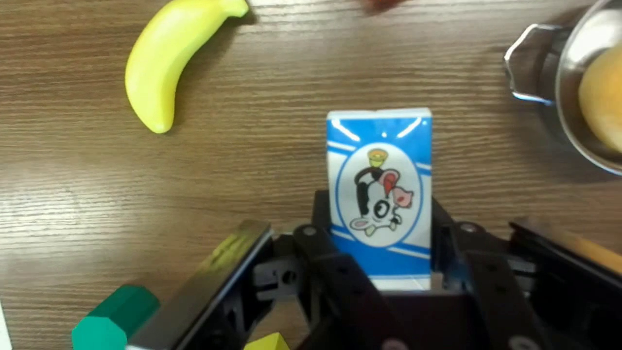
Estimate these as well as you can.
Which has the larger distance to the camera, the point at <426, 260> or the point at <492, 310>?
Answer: The point at <426, 260>.
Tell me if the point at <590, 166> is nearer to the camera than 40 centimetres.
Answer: Yes.
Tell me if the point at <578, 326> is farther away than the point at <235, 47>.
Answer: No.
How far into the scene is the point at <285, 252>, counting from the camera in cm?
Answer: 12.1 centimetres.
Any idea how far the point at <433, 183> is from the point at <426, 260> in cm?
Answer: 9.7 centimetres.
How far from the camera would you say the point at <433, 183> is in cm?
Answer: 22.7 centimetres.
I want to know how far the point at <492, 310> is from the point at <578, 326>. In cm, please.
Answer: 4.4 centimetres.
